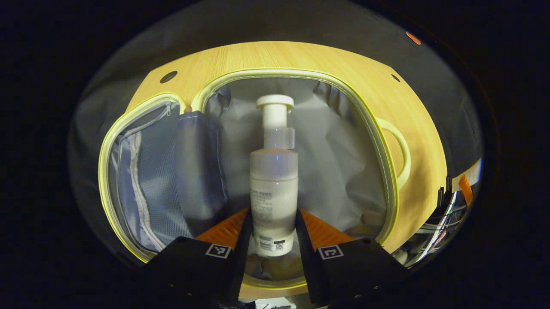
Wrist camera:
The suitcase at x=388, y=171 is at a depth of 0.13 meters.
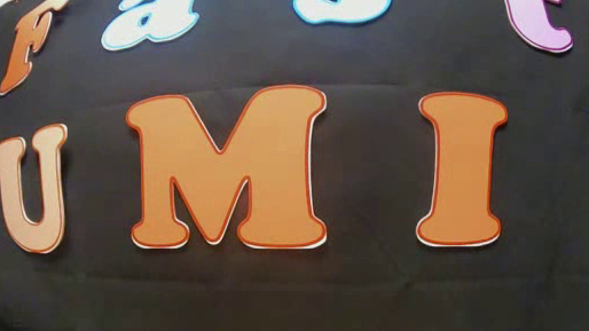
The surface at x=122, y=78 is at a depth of 0.65 meters.
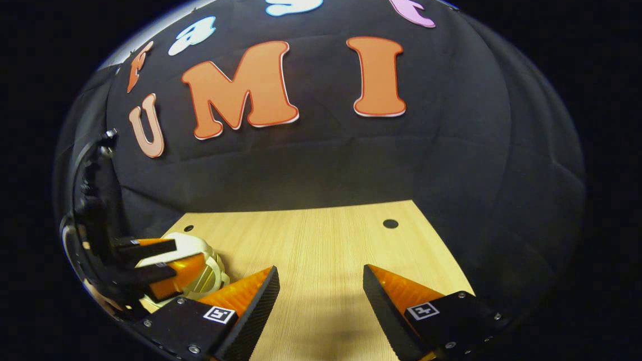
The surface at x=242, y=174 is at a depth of 0.58 meters.
